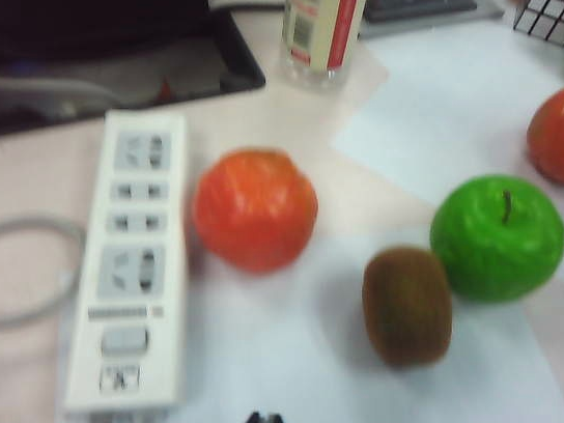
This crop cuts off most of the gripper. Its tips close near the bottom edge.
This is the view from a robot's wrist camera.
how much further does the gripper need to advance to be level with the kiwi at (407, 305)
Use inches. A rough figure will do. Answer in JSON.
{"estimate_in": 6}
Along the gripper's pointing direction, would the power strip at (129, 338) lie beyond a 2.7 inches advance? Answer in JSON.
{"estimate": true}
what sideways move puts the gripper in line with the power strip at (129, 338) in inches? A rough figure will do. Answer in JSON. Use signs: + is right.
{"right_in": -3}
